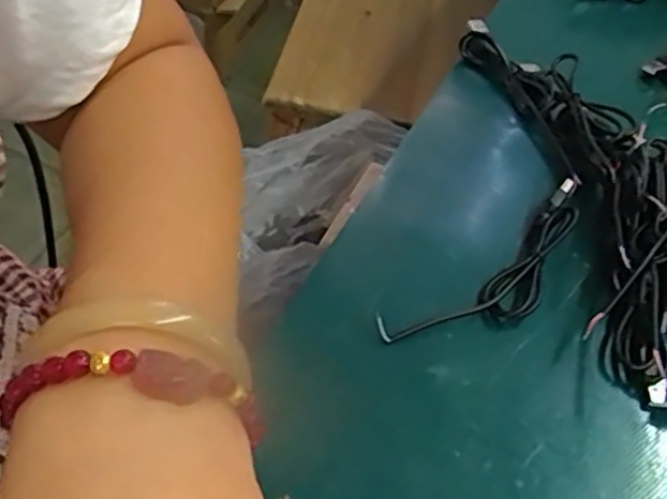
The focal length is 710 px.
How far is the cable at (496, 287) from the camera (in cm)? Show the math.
Edge pixels: (377, 329), (580, 182)
True span ≈ 12.1 cm
Span in the image = √((580 − 377)² + (329 − 182)²) = 251 px
Depth = focal length × true span / span in the image = 710 × 12.1 / 251 = 34.2 cm
